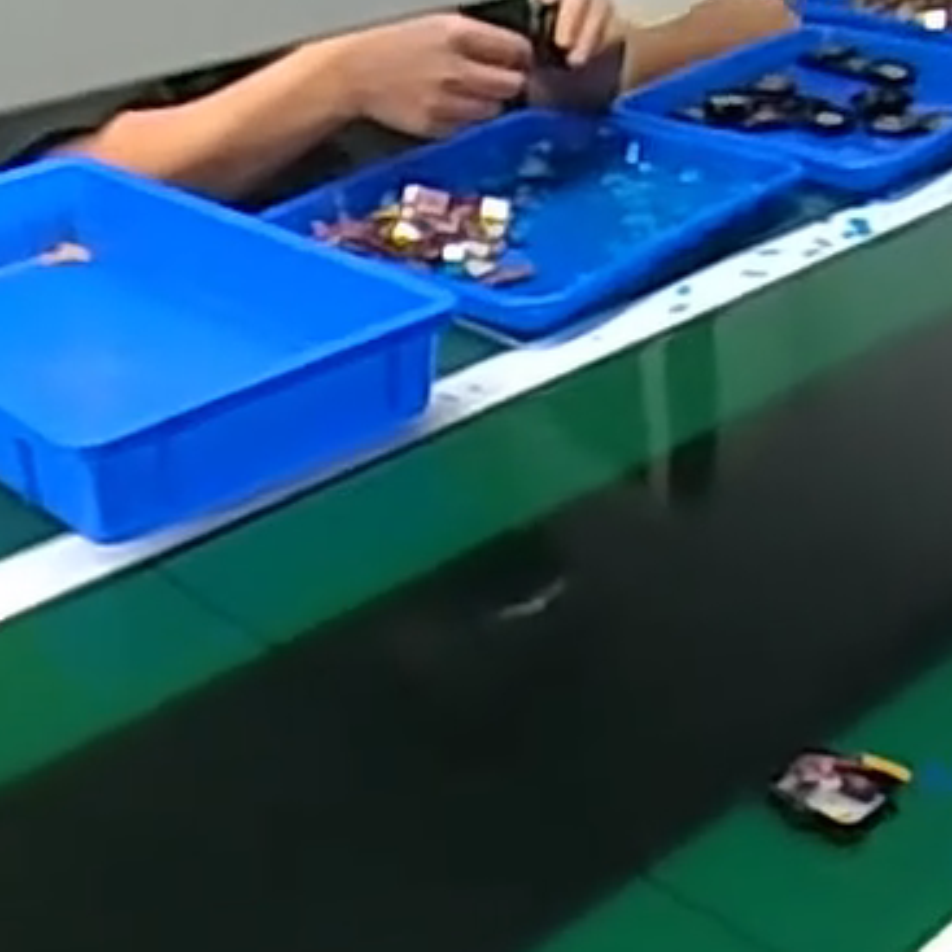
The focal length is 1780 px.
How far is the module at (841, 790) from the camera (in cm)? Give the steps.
Edge pixels: (774, 777), (907, 785)
Physical span ~ 5.1 cm
Span in the image = sqrt((907 - 774)**2 + (785 - 777)**2) = 133 px
Distance from the camera = focal length * physical span / span in the image = 1780 * 5.1 / 133 = 68.3 cm
